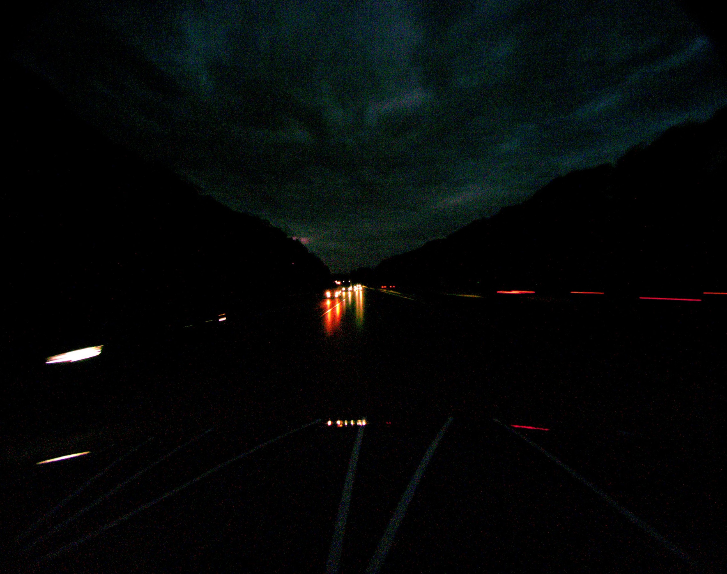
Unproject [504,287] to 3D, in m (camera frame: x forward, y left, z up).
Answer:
(43.07, -23.56, 0.38)

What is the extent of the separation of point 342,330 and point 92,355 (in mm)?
6866

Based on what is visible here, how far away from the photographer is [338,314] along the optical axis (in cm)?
1536

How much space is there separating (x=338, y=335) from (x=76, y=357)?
6.02 m

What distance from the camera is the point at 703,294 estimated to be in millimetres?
12909

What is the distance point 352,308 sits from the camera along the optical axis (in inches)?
766

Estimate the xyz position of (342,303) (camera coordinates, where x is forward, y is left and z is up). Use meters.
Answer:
(24.39, 2.13, -1.35)

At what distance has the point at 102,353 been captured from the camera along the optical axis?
3.86 m

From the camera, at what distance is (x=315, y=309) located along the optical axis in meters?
19.8

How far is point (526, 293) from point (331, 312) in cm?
1515

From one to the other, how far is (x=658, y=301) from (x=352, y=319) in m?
17.1

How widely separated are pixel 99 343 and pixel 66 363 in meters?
0.49

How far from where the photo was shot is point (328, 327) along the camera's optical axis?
34.6ft

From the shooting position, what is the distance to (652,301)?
574 inches

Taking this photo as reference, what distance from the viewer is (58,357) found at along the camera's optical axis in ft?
12.1

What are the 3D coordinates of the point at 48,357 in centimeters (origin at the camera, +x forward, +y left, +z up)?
(369, 458, -98)

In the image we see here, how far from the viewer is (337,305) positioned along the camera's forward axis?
2341cm
